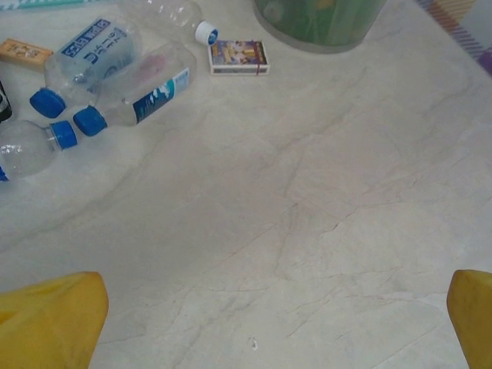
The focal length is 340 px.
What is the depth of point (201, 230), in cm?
37.6
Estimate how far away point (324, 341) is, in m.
0.339
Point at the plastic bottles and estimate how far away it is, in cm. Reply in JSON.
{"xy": [131, 94], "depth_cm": 39.0}
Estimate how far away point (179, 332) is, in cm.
32.0
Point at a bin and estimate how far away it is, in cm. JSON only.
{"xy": [321, 16], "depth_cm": 51.2}
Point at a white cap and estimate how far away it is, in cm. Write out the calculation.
Position in the image: (205, 33)
Edges: (198, 27), (214, 41)
Size in the image = sqrt((214 - 198)^2 + (41 - 27)^2) = 21 px
Physical size: about 2.9 cm
Distance from the camera = focal length * physical size / size in the image = 340 * 2.9 / 21 = 47.0 cm
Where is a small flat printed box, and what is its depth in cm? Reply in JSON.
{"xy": [239, 56], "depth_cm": 50.7}
